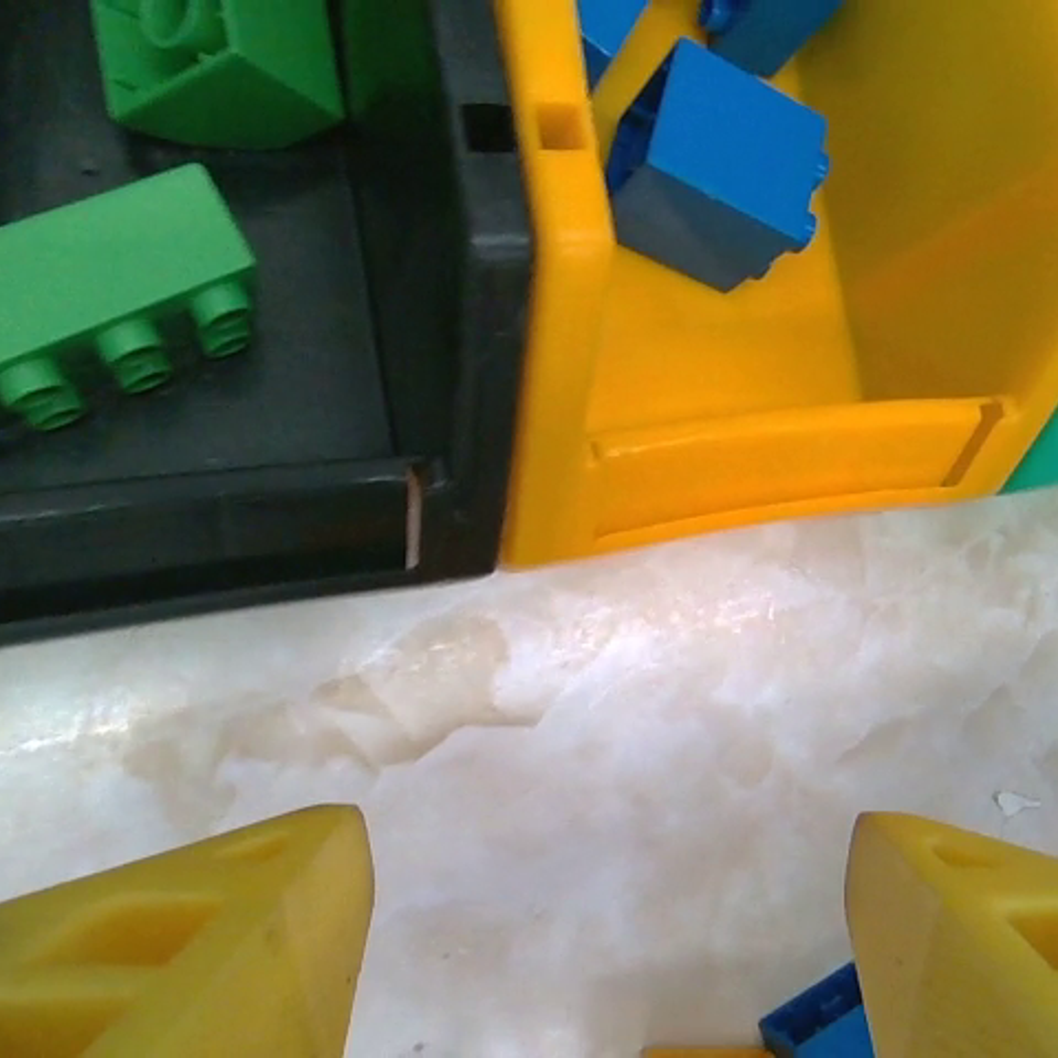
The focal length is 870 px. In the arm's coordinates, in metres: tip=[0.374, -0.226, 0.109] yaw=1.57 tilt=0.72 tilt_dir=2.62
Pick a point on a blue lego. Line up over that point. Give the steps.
Blue lego: at (717, 164)
Where the gripper would land: (427, 768)
Gap right in the picture ≈ 0.048 m
Gap up in the picture ≈ 0.124 m
Picture right, in the arm's axes = (cos(yaw), sin(yaw)) = (cos(1.57), sin(1.57)) = (0.001, 1.000)
Picture up, in the arm's axes = (-sin(yaw), cos(yaw)) = (-1.000, 0.001)
Move = gap right · picture right + gap up · picture up = 0.048 · (0.001, 1.000) + 0.124 · (-1.000, 0.001) = (-0.124, 0.048) m
Goal = tip + move = (0.374, -0.226) + (-0.124, 0.048) = (0.250, -0.178) m
Distance to move = √((-0.124)² + 0.048²) = 0.133 m
Lined up to begin with (within 0.02 m)? 0.133 ≥ 0.02, so no
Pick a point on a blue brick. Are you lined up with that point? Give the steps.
Blue brick: at (821, 1023)
Where the gripper would land: (427, 768)
Gap right in the picture ≈ 0.087 m
Gap up in the picture ≈ -0.058 m
Picture right, in the arm's axes = (cos(yaw), sin(yaw)) = (cos(1.57), sin(1.57)) = (0.001, 1.000)
Picture up, in the arm's axes = (-sin(yaw), cos(yaw)) = (-1.000, 0.001)
Move = gap right · picture right + gap up · picture up = 0.087 · (0.001, 1.000) + (-0.058) · (-1.000, 0.001) = (0.058, 0.087) m
Goal = tip + move = (0.374, -0.226) + (0.058, 0.087) = (0.432, -0.139) m
Distance to move = √(0.058² + 0.087²) = 0.105 m
Lined up (within 0.02 m)? 0.105 ≥ 0.02, so no
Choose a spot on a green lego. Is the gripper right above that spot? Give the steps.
Green lego: at (51, 307)
Where the gripper would land: (427, 768)
Gap right in the picture ≈ -0.068 m
Gap up in the picture ≈ 0.074 m
Picture right, in the arm's axes = (cos(yaw), sin(yaw)) = (cos(1.57), sin(1.57)) = (0.001, 1.000)
Picture up, in the arm's axes = (-sin(yaw), cos(yaw)) = (-1.000, 0.001)
Move = gap right · picture right + gap up · picture up = -0.068 · (0.001, 1.000) + 0.074 · (-1.000, 0.001) = (-0.074, -0.068) m
Goal = tip + move = (0.374, -0.226) + (-0.074, -0.068) = (0.300, -0.294) m
Distance to move = √((-0.074)² + (-0.068)²) = 0.100 m
Lined up (within 0.02 m)? 0.100 ≥ 0.02, so no
